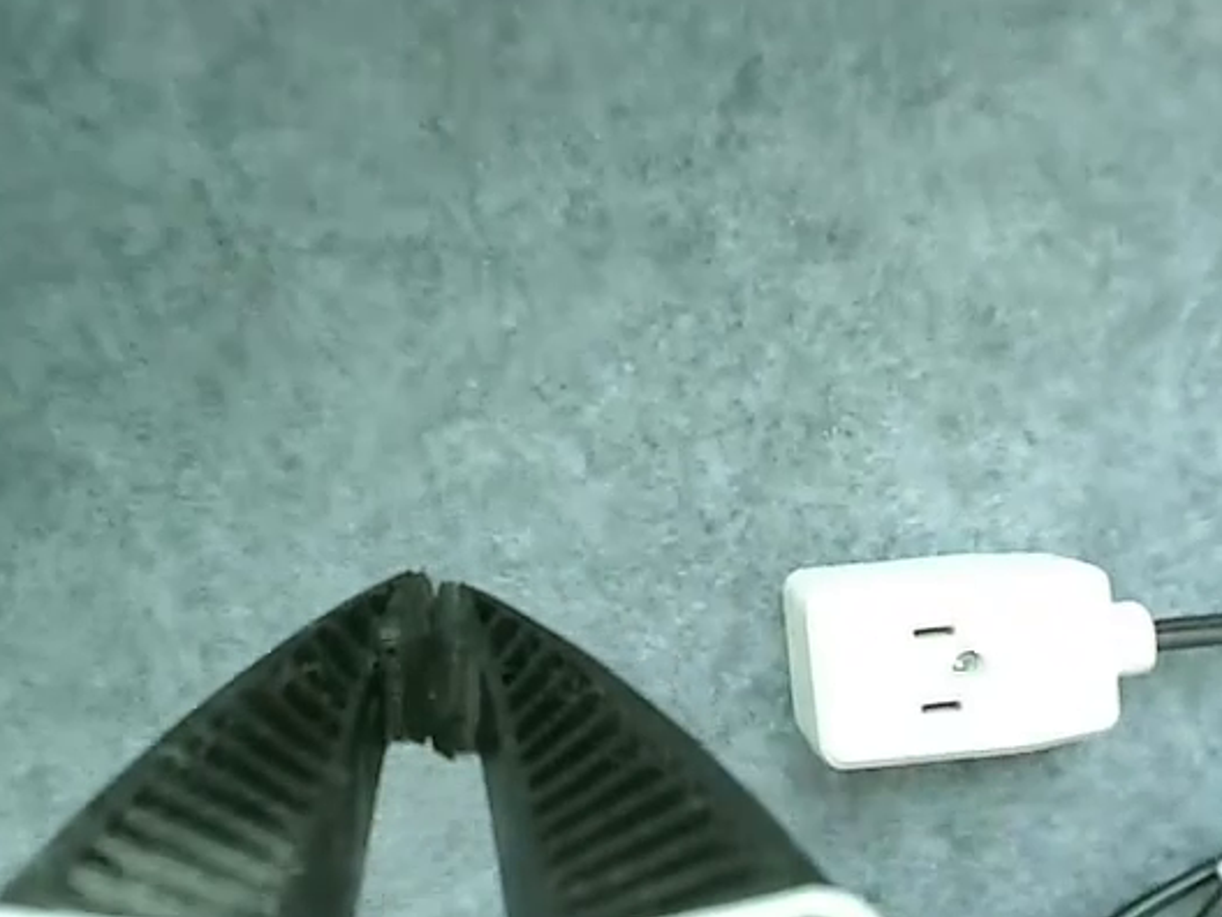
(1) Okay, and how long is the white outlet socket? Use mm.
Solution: 60 mm
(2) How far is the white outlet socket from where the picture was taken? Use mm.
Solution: 167 mm
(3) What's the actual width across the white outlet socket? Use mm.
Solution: 32 mm
